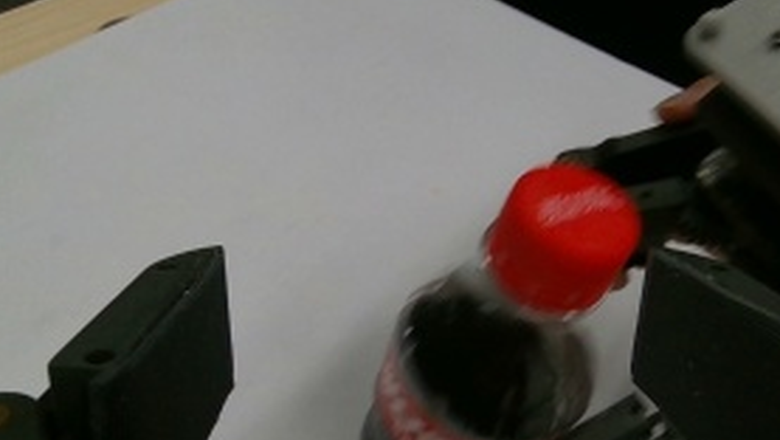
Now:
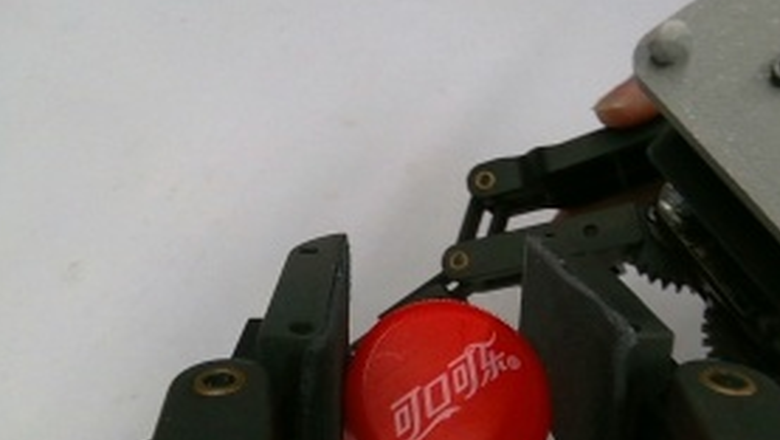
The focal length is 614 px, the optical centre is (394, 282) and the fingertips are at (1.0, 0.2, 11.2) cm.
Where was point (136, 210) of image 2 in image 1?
[260, 238]
